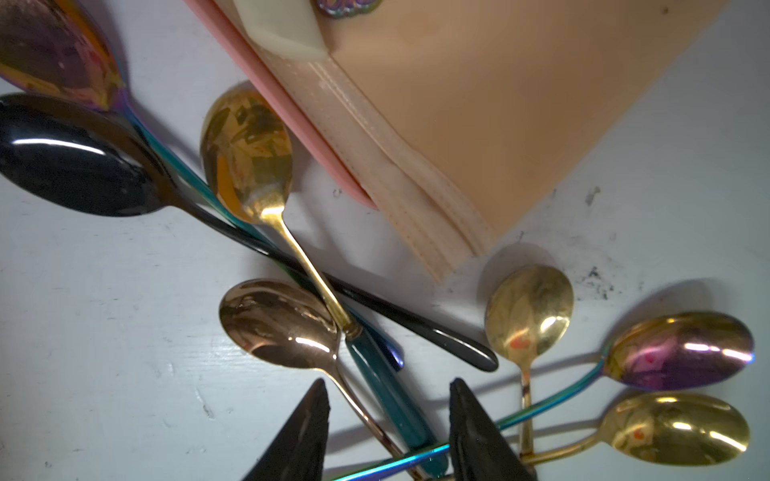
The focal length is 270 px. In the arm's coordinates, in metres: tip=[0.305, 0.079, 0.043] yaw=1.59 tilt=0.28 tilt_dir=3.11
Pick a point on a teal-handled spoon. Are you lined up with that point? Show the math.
Teal-handled spoon: at (371, 362)
Spot straight below the gripper: (384, 353)
Offset right in the image ≈ -0.005 m
Offset up in the image ≈ -0.003 m
Image right, in the arm's axes = (cos(yaw), sin(yaw)) = (cos(1.59), sin(1.59)) = (-0.019, 1.000)
Image up, in the arm's axes = (-sin(yaw), cos(yaw)) = (-1.000, -0.019)
Move = offset right × image right + offset up × image up = -0.005 × (-0.019, 1.000) + (-0.003) × (-1.000, -0.019) = (0.003, -0.005) m
Target = tip + move = (0.305, 0.079) + (0.003, -0.005) = (0.308, 0.074) m
Length of the move = √(0.003² + (-0.005)²) = 0.006 m
Lined up (within 0.02 m)? 0.006 < 0.02, so yes
